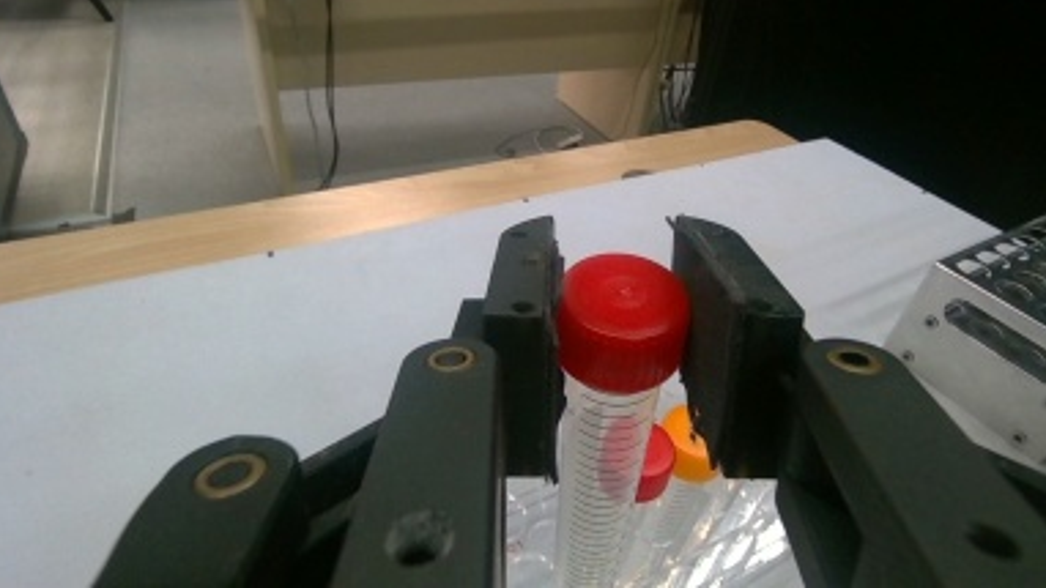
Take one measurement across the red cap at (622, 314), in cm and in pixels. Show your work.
Actual size: about 2.4 cm
Edges: (622, 255), (622, 392)
Size in the image = 392 - 255 = 137 px
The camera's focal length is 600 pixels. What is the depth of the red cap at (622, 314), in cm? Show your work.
Distance from the camera = focal length * actual size / size in the image = 600 * 2.4 / 137 = 10.5 cm
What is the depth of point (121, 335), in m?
0.333
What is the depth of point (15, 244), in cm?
41.3
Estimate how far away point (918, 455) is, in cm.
5.6
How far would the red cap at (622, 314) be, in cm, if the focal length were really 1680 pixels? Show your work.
Distance from the camera = focal length * actual size / size in the image = 1680 * 2.4 / 137 = 29.4 cm
